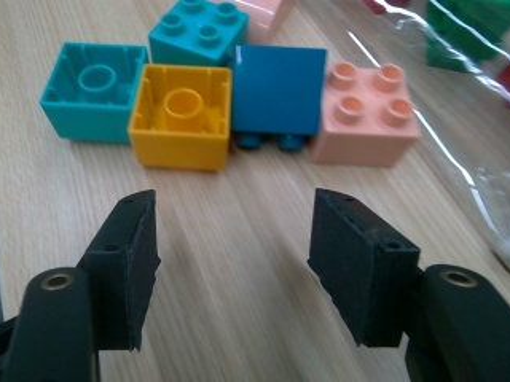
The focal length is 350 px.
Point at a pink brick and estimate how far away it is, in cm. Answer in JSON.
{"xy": [368, 134], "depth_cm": 11.4}
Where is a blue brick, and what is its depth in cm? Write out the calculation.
Location: (91, 86)
Endpoints: (80, 140), (102, 45)
Span in the image = √((102 − 80)² + (140 − 45)²) = 98 px
Real span ≈ 3.7 cm
Depth = focal length × real span ÷ span in the image = 350 × 3.7 ÷ 98 = 13.2 cm
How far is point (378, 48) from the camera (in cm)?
16.1
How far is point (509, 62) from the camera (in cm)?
14.1
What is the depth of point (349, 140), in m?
0.12
